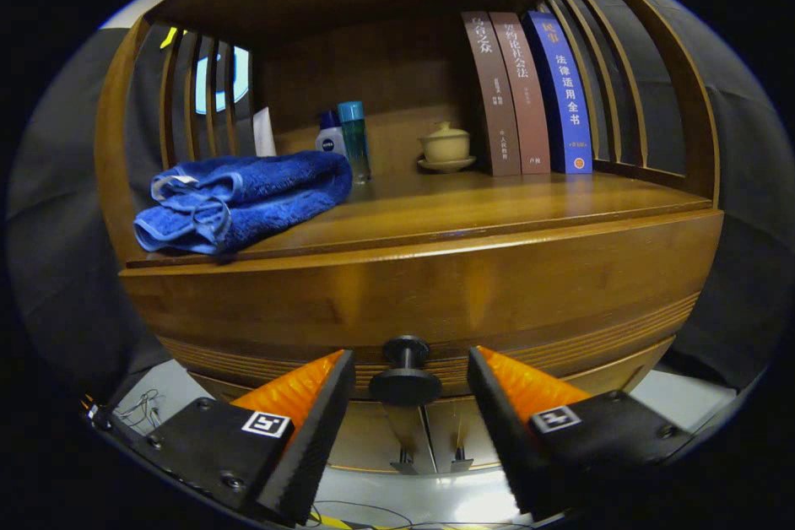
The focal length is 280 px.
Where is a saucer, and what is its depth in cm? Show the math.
Position in the image: (446, 164)
Edges: (421, 166), (471, 163)
Apparent size = √((471 − 421)² + (166 − 163)²) = 50 px
Real size ≈ 7.0 cm
Distance = focal length × real size / apparent size = 280 × 7.0 / 50 = 39.2 cm
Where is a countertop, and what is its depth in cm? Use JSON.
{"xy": [504, 204], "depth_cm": 17.4}
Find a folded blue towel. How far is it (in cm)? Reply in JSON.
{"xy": [242, 200], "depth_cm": 16.6}
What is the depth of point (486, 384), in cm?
10.1
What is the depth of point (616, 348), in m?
0.14
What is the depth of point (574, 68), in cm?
22.2
